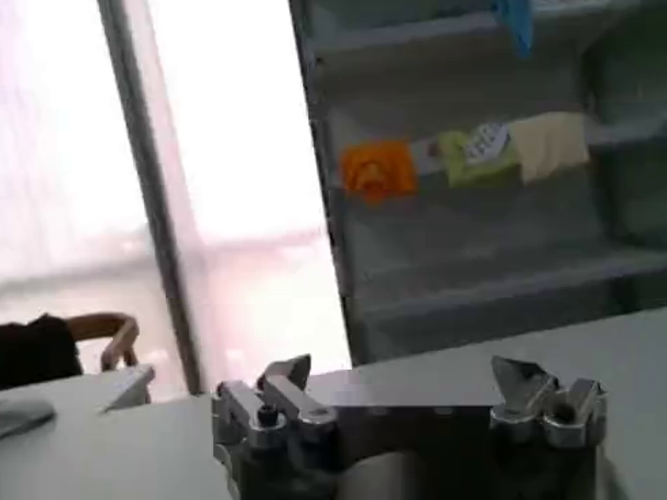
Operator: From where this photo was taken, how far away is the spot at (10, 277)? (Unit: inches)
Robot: 73.8 in
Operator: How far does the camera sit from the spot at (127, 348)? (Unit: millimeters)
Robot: 1445 mm
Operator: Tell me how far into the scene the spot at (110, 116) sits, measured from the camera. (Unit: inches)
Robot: 69.8 in
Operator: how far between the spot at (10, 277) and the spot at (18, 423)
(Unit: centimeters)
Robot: 145.8 cm
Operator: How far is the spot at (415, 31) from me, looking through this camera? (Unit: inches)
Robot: 44.1 in
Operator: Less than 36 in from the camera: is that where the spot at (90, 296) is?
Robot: no
